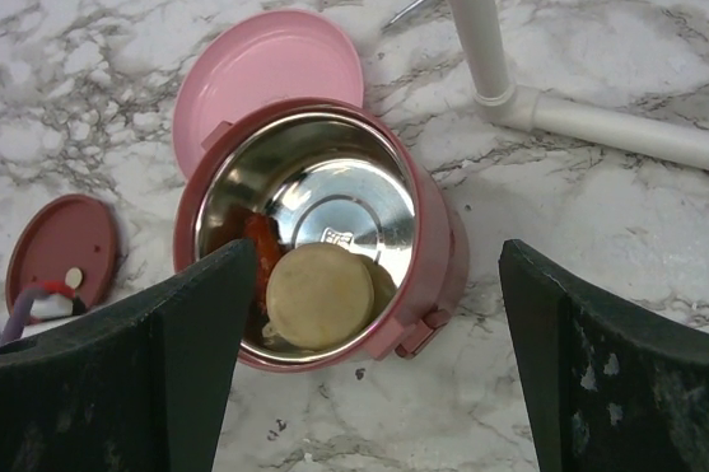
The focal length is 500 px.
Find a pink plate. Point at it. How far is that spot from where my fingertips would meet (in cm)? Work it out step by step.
Where the fingertips would meet: at (375, 252), depth ≈ 14.9 cm
Pink plate: at (281, 55), depth ≈ 48.8 cm
Ahead = object depth - fingertip depth = 48.8 - 14.9 = 33.9 cm
Right of the fingertips ≈ -10.5 cm
Down from the fingertips ≈ -14.8 cm
Distance = √(ahead² + right² + down²) = √(33.9² + (-10.5)² + (-14.8)²) = 38.5 cm
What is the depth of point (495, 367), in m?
0.363
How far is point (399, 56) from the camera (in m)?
0.456
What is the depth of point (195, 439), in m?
0.105
